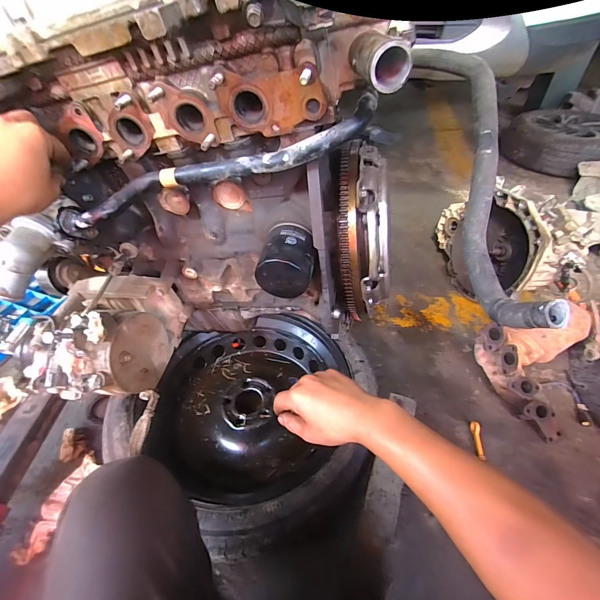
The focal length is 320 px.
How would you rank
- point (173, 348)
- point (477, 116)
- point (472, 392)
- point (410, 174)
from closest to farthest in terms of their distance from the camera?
1. point (477, 116)
2. point (173, 348)
3. point (472, 392)
4. point (410, 174)

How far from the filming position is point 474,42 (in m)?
0.780

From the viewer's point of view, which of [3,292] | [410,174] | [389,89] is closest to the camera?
[389,89]

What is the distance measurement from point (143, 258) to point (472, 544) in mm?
543

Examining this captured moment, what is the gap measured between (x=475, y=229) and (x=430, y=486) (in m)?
0.276

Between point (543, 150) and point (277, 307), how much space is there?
2.392m

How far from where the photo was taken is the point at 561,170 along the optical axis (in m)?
1.945

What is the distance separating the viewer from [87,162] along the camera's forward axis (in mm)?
409

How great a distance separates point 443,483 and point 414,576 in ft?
0.385

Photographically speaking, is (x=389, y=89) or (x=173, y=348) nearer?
(x=389, y=89)

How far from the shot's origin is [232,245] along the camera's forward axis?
477 mm

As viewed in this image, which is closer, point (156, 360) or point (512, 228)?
point (156, 360)

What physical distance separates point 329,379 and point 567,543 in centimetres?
24.2

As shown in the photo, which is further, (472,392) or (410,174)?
(410,174)

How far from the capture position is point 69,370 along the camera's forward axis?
16.33 inches

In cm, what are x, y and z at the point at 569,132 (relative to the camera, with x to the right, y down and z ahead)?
(166.6, -103.5, 200.4)

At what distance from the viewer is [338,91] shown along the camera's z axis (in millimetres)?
330

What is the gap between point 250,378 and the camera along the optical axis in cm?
89.9

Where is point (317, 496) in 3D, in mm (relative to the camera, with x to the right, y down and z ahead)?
(34, 376, 621)

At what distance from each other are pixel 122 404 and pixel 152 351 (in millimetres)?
369

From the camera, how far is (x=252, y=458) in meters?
0.799

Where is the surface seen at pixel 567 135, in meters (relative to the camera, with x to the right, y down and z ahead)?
(1.639, -1.008, 1.991)

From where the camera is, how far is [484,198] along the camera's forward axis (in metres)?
0.370
